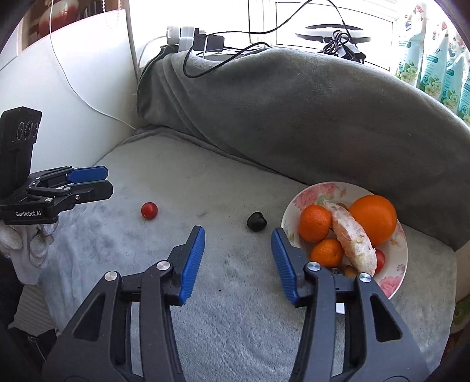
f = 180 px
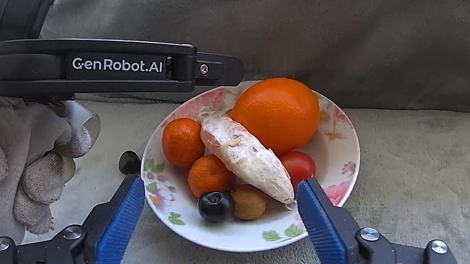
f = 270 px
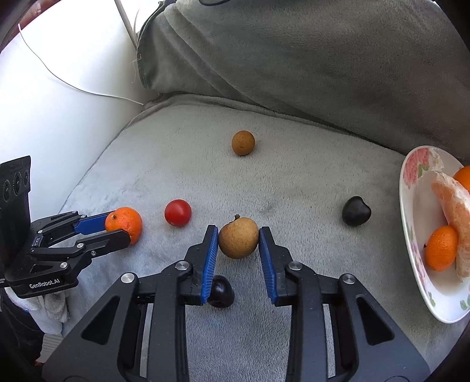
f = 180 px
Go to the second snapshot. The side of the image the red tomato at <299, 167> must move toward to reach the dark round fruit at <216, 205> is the left.
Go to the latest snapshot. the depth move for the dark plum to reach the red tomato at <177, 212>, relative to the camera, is farther
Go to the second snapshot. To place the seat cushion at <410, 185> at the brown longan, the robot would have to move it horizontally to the left in the image.
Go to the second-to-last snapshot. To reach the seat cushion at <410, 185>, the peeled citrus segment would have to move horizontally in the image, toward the right.
